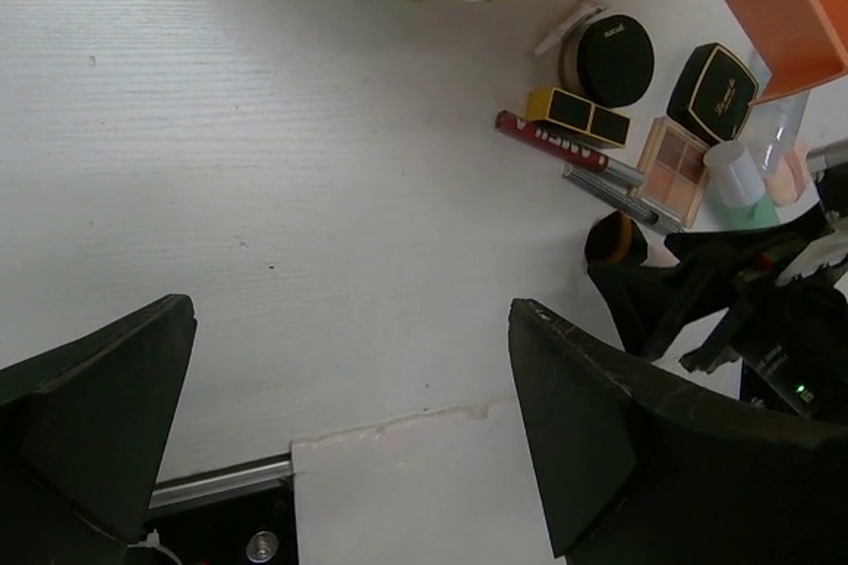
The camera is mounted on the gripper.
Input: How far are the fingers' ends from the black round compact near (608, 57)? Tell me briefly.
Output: Looks like 32.4 centimeters.
